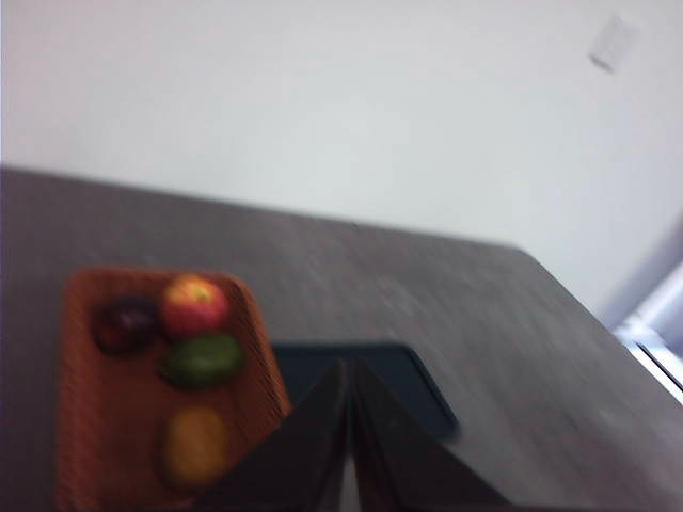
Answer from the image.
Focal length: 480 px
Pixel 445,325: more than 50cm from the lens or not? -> Yep.
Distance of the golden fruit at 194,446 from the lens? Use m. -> That's 0.411m.
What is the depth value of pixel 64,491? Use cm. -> Depth: 34.0cm.
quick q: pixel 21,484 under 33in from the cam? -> Yep.
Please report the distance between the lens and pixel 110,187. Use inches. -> Roughly 30.1in.
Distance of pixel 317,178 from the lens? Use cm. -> 91.9cm.
